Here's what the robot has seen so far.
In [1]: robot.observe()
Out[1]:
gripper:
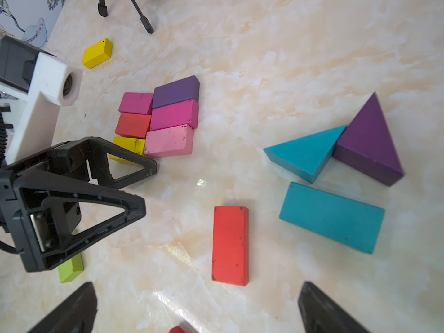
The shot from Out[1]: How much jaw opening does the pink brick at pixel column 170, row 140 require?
0.032 m
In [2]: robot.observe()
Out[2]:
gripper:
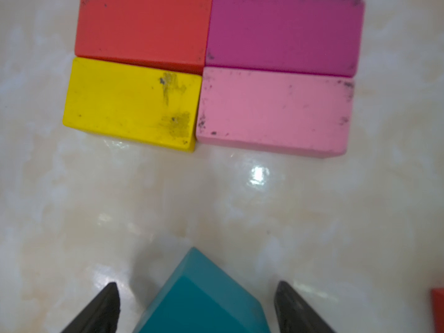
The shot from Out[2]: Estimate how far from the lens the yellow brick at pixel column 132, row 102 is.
0.092 m
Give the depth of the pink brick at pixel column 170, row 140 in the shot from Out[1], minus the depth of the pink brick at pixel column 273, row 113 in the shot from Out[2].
0.156 m
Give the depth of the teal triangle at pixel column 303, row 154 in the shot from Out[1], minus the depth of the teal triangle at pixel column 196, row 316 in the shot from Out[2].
0.085 m
